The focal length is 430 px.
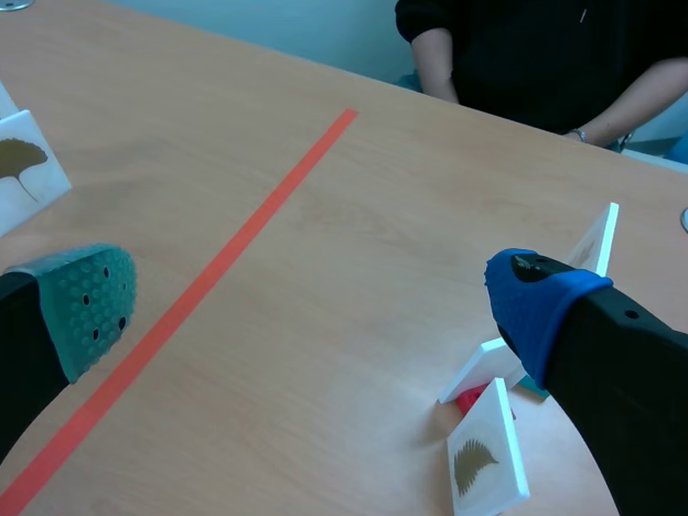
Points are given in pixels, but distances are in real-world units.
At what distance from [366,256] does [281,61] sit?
0.420 meters

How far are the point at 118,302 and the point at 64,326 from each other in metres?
0.016

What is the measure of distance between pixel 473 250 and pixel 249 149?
1.000 feet

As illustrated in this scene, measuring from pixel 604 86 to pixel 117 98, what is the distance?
77.4cm

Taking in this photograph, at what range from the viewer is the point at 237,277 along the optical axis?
429 millimetres

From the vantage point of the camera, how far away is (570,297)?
0.084 m

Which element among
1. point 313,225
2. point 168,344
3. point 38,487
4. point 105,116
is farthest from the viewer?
point 105,116

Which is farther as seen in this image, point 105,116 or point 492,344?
point 105,116

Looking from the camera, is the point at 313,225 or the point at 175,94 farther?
the point at 175,94

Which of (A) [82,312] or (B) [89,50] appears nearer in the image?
(A) [82,312]

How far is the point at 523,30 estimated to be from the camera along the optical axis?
69.5 centimetres

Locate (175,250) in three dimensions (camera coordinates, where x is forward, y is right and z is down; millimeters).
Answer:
(444, -172, -7)

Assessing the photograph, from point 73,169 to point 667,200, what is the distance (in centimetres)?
74.3

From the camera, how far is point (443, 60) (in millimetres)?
795

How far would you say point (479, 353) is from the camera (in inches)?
11.05

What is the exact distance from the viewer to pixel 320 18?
1.051 meters

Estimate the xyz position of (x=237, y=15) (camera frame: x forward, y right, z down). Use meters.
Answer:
(1.073, -0.267, -0.608)

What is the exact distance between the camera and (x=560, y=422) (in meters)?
0.357

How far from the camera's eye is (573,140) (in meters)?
0.613

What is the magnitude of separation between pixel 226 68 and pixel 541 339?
0.699 metres

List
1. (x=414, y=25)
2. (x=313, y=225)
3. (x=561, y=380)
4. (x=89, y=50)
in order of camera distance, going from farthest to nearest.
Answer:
(x=414, y=25)
(x=89, y=50)
(x=313, y=225)
(x=561, y=380)

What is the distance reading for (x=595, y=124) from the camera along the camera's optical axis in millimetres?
735

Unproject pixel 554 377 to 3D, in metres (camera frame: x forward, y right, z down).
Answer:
(0.092, 0.046, 0.026)
